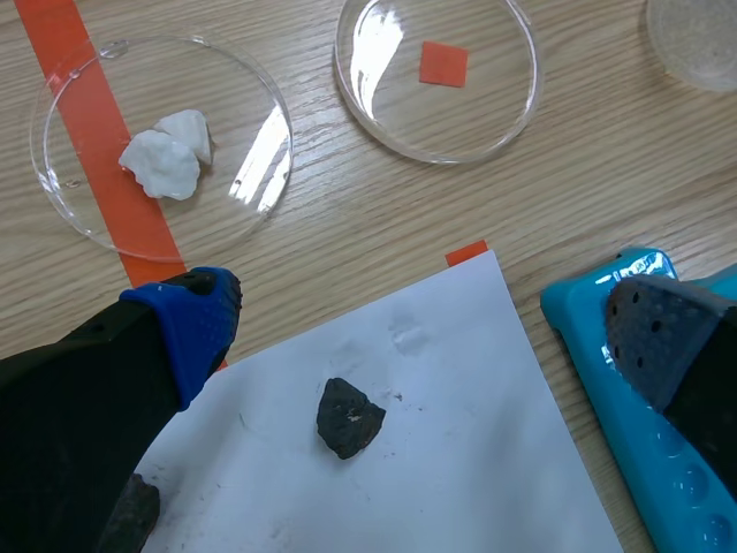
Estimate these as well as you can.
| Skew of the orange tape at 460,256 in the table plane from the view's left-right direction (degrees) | 24 |
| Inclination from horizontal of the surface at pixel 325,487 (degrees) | 0 |
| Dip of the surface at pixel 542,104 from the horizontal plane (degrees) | 0 |
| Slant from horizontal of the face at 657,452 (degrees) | 3 |
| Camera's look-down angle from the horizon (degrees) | 78 |
